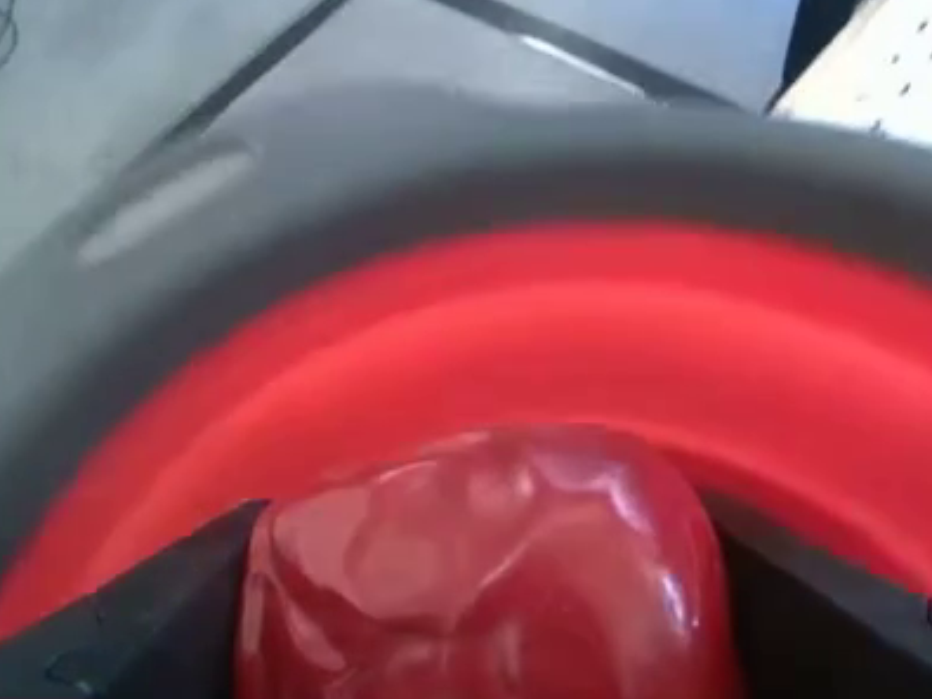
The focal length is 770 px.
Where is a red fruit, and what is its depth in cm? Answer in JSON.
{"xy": [489, 608], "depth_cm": 7.6}
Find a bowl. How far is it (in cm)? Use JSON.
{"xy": [796, 395], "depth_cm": 11.3}
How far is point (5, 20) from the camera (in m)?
2.135
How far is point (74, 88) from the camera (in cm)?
193.0
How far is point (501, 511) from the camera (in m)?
0.081
